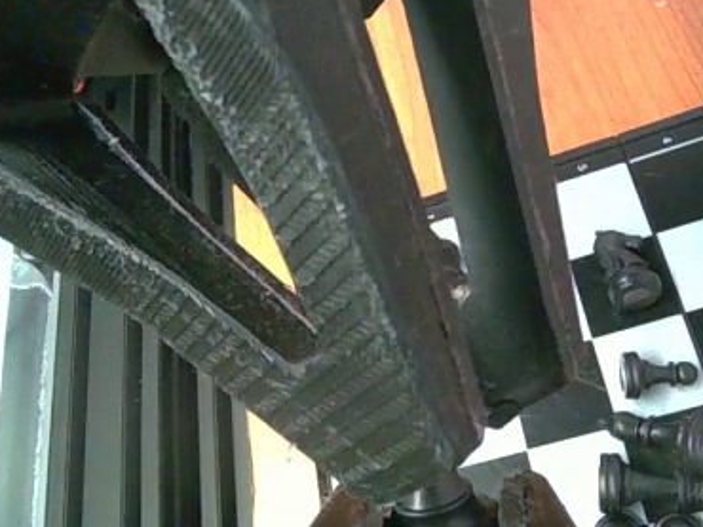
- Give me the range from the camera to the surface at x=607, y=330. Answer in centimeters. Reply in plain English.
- The camera sees the surface at x=607, y=330 at a depth of 25.2 cm.
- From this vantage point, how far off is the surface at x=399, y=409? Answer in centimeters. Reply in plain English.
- The range from the camera to the surface at x=399, y=409 is 6.5 cm.
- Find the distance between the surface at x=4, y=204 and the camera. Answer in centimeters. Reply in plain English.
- The surface at x=4, y=204 has a depth from the camera of 8.1 cm.
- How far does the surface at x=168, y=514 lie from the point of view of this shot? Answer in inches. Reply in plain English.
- The z-distance from the camera to the surface at x=168, y=514 is 12.5 in.
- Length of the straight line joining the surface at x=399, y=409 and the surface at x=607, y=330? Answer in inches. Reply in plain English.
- The distance of the surface at x=399, y=409 from the surface at x=607, y=330 is about 8.1 in.
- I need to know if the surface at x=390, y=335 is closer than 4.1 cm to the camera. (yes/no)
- no
